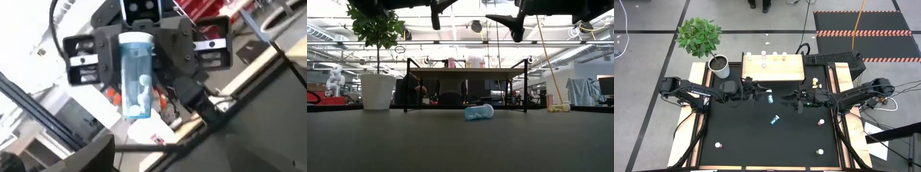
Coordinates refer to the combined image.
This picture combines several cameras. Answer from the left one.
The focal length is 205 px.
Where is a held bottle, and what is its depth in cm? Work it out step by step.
Position in the image: (137, 77)
Endpoints: (135, 31), (135, 118)
Apparent size = 118 − 31 = 87 px
Real size ≈ 6.4 cm
Distance from the camera = focal length × real size / apparent size = 205 × 6.4 / 87 = 15.1 cm
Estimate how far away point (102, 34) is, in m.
0.214
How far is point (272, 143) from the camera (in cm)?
41.1
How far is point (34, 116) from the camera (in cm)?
60.3
